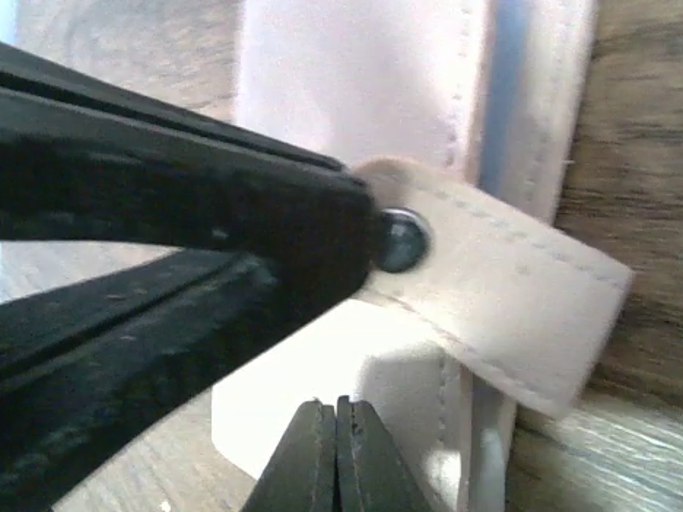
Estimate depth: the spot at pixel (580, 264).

Somewhere near 71 millimetres.

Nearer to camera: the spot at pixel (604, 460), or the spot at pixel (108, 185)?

The spot at pixel (108, 185) sits closer.

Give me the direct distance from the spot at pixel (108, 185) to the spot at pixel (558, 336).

About 55 millimetres apart.

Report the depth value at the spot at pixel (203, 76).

About 185 millimetres from the camera.

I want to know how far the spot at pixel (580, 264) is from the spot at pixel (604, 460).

Best guess: 30 millimetres.

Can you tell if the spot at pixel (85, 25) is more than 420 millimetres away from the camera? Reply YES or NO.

NO

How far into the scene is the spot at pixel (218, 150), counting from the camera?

Depth: 60 millimetres.

